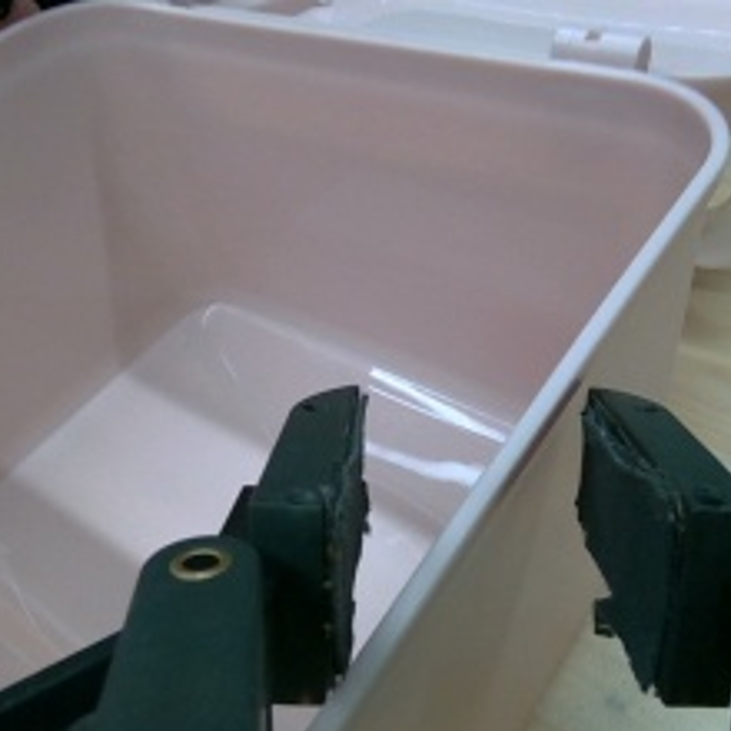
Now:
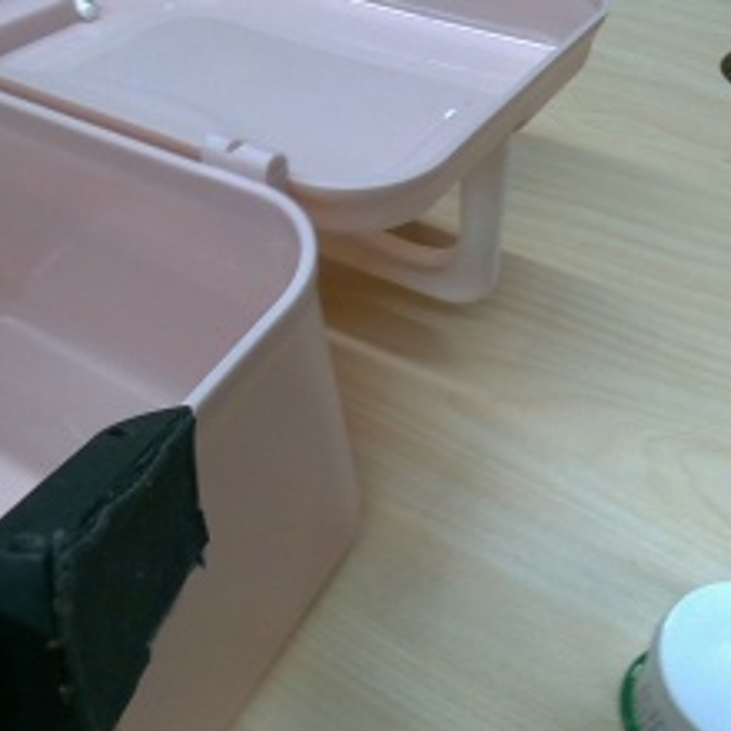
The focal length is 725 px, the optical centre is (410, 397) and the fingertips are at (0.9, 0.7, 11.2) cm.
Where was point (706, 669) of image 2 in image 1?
out of view
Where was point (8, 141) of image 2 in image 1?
[304, 81]
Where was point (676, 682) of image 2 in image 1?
out of view
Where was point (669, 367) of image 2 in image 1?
out of view
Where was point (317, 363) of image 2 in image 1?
[682, 290]
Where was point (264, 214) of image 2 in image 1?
[642, 107]
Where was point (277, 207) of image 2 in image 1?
[668, 94]
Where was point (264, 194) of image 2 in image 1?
[645, 81]
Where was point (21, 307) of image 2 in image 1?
[246, 293]
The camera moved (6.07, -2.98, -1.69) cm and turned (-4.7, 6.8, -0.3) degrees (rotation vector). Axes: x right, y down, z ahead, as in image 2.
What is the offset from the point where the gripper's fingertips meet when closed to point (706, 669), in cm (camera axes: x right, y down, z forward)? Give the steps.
Same point in image 1: out of view, so can't triangulate
Estimated depth: about 16.4 cm
Right of the camera = (x - centre x) * depth / focal length = (706 - 410) * 16.4 / 725 = 6.7 cm
Down from the camera = (y - centre y) * depth / focal length = (669 - 397) * 16.4 / 725 = 6.2 cm
From the fingertips = (right, down, depth) - fingertips = (6.7, 6.2, 16.4) - (0.9, 0.7, 11.2) = (5.8, 5.5, 5.2) cm
If I closed now, would that point be between the fingertips? no
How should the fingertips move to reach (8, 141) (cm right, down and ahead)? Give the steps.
Same point in image 1: (304, 81)
Lens distortion: small
Corrected for the turn = (304, 81) rotated by (4.7, -6.8, 0.3) degrees = (210, -3)
Disparity in x = 210 - 8 = 202 px
Pixels from centre = 210 - 410 = -200 px
Depth = (focal length * move right - pixels from centre * move ahead) / disparity = (725 * 6.07 - (-200) * (-1.69)) / 202 = (4400.75 - 338) / 202 = 4062.75 / 202 = 20.1 cm
Right of the camera: about -11.3 cm
Down from the camera: about -7.2 cm
From the fingertips = (right, down, depth) - fingertips = (-11.3, -7.2, 20.1) - (0.9, 0.7, 11.2) = (-12.2, -7.9, 8.9) cm
If I closed now, would that point be between the fingertips? no
